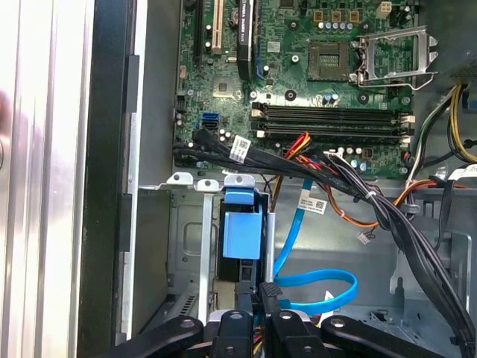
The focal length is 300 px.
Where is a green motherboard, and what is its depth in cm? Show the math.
Location: (303, 60)
Endpoints: (178, 74), (410, 90)
Span in the image = √((410 − 178)² + (90 − 74)²) = 233 px
Actual span ≈ 24.1 cm
Distance from the camera = focal length × actual span / span in the image = 300 × 24.1 / 233 = 31.0 cm
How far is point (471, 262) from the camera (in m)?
0.209
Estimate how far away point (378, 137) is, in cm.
28.8
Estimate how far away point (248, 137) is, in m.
0.310
